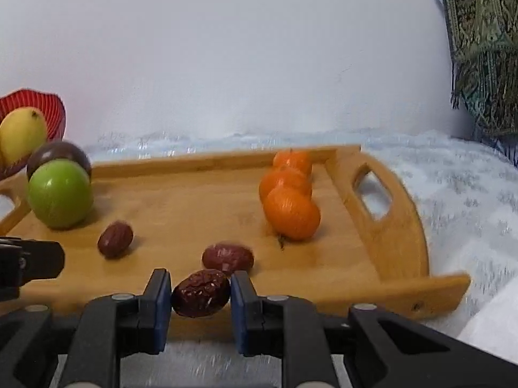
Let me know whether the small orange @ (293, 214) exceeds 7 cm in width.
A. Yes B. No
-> B.
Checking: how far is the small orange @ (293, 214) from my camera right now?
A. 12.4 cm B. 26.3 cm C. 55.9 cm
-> B.
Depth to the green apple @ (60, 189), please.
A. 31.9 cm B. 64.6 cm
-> A.
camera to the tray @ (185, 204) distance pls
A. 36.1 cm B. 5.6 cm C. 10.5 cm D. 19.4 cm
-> A.
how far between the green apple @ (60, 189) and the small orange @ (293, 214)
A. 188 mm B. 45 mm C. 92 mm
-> A.
